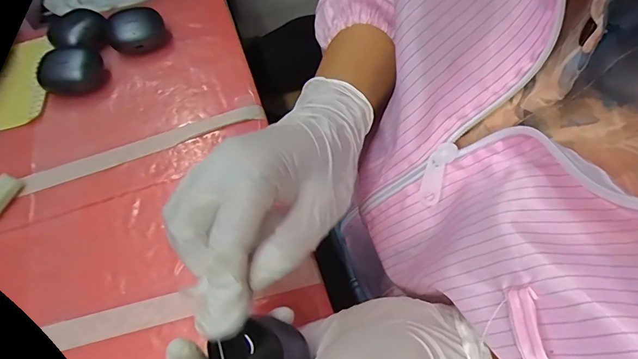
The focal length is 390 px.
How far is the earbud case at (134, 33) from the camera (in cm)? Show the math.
Edge pixels: (106, 32), (169, 33)
True span ~ 6.3 cm
Span in pixels = sqrt((169 - 106)**2 + (33 - 32)**2) = 63 px
Distance from the camera = focal length * true span / span in pixels = 390 * 6.3 / 63 = 39.0 cm
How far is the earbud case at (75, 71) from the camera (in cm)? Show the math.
Edge pixels: (36, 72), (106, 72)
True span ~ 6.5 cm
Span in pixels = 106 - 36 = 70 px
Distance from the camera = focal length * true span / span in pixels = 390 * 6.5 / 70 = 36.2 cm
